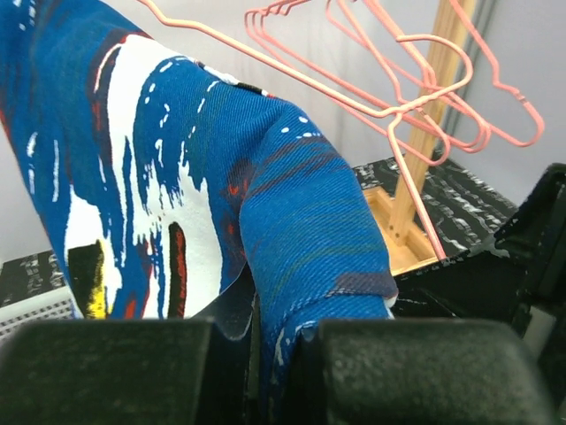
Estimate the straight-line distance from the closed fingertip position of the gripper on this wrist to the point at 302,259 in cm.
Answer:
6.5

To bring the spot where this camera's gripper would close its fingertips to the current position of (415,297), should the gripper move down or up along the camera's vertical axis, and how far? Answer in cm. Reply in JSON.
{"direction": "down", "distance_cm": 2.4}

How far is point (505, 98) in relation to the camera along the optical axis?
76.9 cm

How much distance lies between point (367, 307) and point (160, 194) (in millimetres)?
110

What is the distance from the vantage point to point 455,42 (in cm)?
44.2

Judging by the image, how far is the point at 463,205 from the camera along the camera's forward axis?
795 mm

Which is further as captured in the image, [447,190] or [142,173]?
[447,190]

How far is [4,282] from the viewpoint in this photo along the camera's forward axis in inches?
26.88

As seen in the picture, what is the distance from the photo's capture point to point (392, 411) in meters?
0.033

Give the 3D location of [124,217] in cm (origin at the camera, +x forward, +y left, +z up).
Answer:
(17.3, 8.1, -0.1)

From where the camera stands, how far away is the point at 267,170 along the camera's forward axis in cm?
10.8

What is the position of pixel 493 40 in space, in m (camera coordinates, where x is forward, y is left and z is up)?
(0.761, -0.466, 0.391)

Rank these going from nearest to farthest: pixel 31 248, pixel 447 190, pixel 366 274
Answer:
pixel 366 274 → pixel 31 248 → pixel 447 190

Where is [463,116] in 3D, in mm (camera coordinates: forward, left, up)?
(892, -469, 259)

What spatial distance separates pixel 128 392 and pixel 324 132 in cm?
81.9

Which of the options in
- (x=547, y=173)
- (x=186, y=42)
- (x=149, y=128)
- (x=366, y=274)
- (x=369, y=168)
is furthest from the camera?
(x=369, y=168)

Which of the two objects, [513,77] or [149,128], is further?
[513,77]

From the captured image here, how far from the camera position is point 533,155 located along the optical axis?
2.427ft

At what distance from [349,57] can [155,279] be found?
688 mm

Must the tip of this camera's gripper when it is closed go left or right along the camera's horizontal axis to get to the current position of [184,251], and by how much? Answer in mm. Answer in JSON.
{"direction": "left", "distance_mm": 42}

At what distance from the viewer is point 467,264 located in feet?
0.507

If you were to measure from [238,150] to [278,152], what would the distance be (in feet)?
0.058

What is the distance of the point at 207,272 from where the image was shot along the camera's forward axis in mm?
148

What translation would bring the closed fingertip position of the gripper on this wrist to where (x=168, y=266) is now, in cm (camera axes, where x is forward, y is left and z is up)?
(1.1, 5.2, -0.5)

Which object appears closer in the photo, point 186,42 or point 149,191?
point 149,191

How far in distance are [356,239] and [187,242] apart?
86 millimetres

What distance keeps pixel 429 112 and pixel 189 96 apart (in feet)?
1.554
